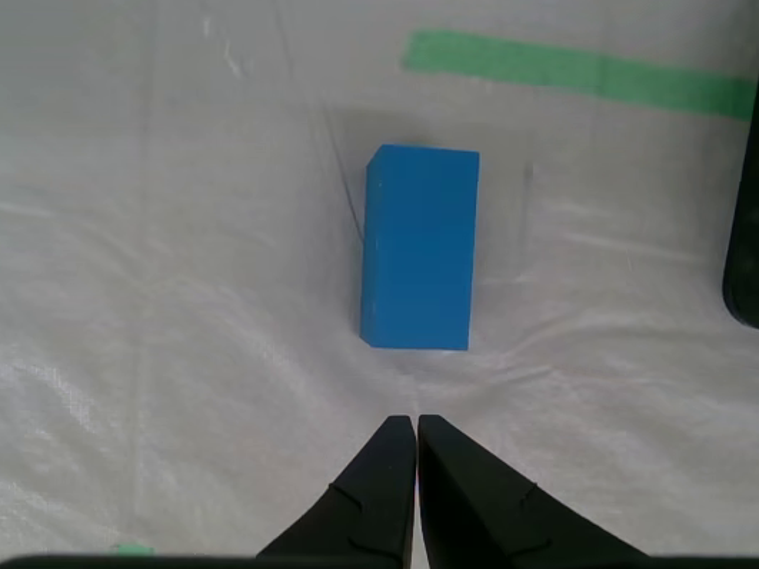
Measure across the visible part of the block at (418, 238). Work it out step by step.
True span ≈ 7.8 cm
Endpoints: (413, 347), (423, 148)
Span in pixels = √((423 − 413)² + (347 − 148)²) = 199 px
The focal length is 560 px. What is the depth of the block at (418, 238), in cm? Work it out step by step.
Depth = focal length × true span ÷ span in pixels = 560 × 7.8 ÷ 199 = 21.9 cm
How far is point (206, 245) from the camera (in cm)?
24.7
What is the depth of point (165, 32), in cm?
23.4
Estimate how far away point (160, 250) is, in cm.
24.4
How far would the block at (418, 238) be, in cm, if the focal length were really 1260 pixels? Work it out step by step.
Depth = focal length × true span ÷ span in pixels = 1260 × 7.8 ÷ 199 = 49.4 cm
